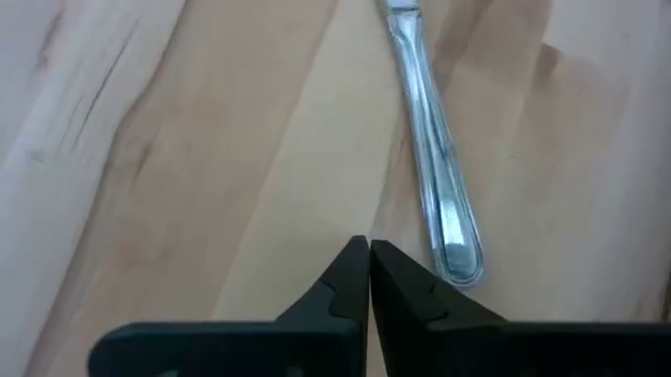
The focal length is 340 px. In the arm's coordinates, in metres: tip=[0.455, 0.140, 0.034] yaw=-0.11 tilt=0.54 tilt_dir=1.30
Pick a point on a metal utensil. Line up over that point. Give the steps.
Metal utensil: pixel (448, 214)
Going straight down, the gripper lands at: (360, 251)
Offset right in the image ≈ 0.034 m
Offset up in the image ≈ 0.014 m
Image right, in the arm's axes = (cos(yaw), sin(yaw)) = (cos(-0.11), sin(-0.11)) = (0.994, -0.110)
Image up, in the arm's axes = (-sin(yaw), cos(yaw)) = (0.110, 0.994)
Move = offset right * image right + offset up * image up = 0.034 * (0.994, -0.110) + 0.014 * (0.110, 0.994) = (0.035, 0.010) m
New position = tip + move = (0.455, 0.140) + (0.035, 0.010) = (0.490, 0.150) m
Distance to move = sqrt(0.035^2 + 0.010^2) = 0.036 m
Already lined up (within 0.02 m)? 0.036 >= 0.02, so no
